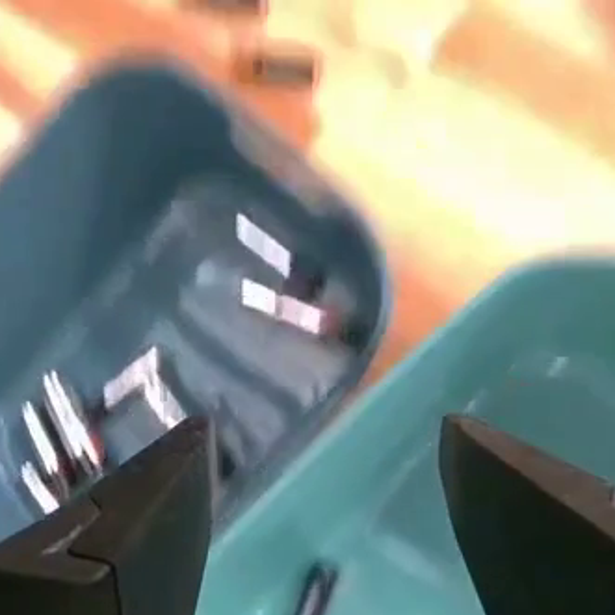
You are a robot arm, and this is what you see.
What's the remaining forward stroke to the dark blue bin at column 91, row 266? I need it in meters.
Looks like 0.173 meters.
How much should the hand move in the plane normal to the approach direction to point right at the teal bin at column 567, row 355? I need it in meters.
Move the gripper 0.097 meters to the right and 0.030 meters down.
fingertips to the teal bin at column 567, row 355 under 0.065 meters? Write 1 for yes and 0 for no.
0
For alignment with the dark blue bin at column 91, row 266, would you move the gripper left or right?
For the dark blue bin at column 91, row 266, it's left.
